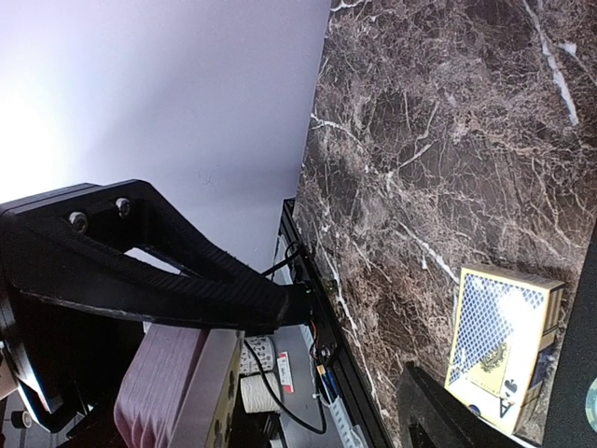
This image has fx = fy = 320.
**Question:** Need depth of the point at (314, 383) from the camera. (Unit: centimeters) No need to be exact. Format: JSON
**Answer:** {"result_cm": 46}

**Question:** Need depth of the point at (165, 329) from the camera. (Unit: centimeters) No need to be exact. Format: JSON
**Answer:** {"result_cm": 7}

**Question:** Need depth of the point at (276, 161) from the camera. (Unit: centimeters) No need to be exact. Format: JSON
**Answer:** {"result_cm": 55}

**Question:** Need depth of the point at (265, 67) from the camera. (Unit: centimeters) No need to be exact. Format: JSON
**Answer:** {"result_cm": 45}

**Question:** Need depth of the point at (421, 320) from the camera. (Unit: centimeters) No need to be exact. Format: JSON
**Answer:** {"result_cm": 24}

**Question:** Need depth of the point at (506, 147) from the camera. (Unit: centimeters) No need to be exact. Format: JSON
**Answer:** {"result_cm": 16}

